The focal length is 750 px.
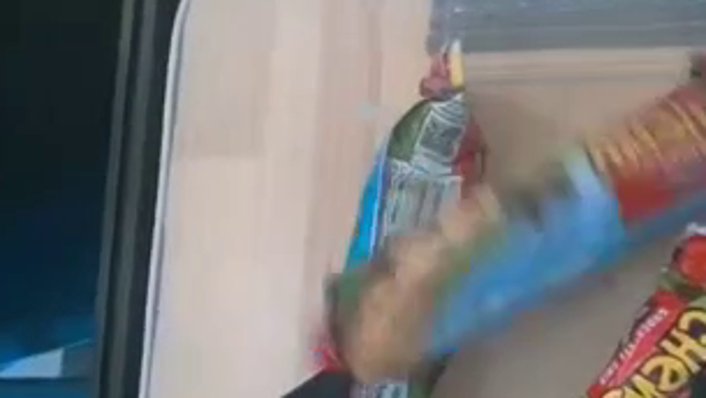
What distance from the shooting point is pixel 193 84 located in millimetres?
292

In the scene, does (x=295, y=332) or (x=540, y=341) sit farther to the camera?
(x=295, y=332)

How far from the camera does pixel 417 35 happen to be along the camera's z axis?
235mm

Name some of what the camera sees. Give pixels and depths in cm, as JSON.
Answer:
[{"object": "blue-red bar", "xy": [586, 190], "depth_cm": 16.2}]

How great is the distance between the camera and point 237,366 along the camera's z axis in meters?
0.260

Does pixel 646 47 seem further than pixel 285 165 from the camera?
No

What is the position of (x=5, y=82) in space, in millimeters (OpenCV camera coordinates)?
(-238, -79, 578)

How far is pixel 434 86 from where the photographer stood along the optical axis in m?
0.191

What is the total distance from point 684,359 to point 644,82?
76 millimetres

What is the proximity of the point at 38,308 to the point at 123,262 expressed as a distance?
0.399 metres

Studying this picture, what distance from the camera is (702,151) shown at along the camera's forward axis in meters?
0.154

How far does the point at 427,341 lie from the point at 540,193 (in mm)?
42

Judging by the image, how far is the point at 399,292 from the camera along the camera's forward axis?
0.559ft

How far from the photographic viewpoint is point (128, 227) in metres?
0.292

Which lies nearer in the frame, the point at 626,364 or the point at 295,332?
the point at 626,364

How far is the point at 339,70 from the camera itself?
0.252 metres

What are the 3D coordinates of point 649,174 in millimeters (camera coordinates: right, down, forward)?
(64, -6, 158)

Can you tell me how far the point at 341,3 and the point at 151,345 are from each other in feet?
0.456
